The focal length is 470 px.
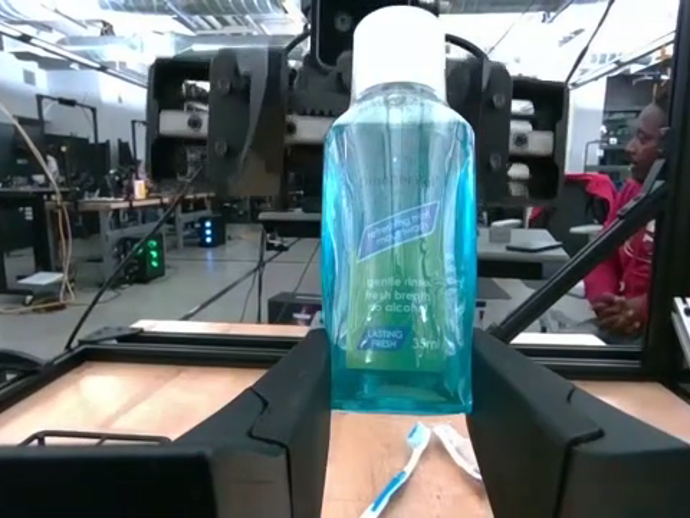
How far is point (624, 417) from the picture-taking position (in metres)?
0.06

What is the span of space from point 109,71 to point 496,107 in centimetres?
575.7

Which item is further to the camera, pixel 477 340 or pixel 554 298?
pixel 554 298

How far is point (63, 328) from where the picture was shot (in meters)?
3.31

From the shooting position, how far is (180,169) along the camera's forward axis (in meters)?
0.21

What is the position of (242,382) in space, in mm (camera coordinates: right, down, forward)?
(-123, 147, 555)

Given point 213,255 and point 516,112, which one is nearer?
point 516,112

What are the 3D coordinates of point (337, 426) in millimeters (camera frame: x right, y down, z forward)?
(-8, 163, 452)

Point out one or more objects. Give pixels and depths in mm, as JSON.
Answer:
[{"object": "blue bottle", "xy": [398, 245], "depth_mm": 93}]

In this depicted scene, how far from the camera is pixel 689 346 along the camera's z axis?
502 mm

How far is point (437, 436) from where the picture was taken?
16.96 inches

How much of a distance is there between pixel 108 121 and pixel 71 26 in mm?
962

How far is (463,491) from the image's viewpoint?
1.160ft

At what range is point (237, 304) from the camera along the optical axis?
3.60 m

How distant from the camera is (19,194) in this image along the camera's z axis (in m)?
3.86

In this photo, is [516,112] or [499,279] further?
[499,279]

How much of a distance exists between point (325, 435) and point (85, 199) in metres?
5.04

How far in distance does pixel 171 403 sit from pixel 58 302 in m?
3.92
